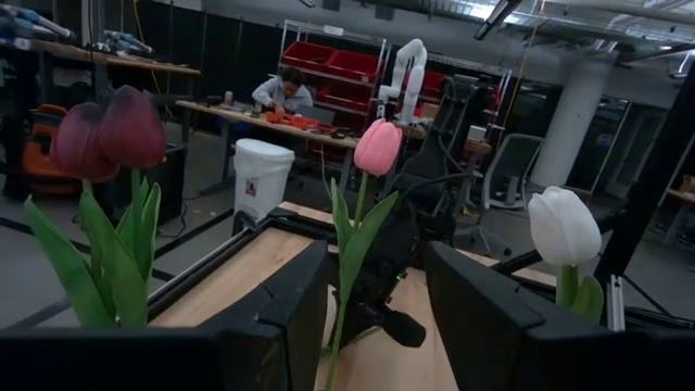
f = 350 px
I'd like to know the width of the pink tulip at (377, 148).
~1.3 inches
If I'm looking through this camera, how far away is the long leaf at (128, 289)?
~8.0 inches
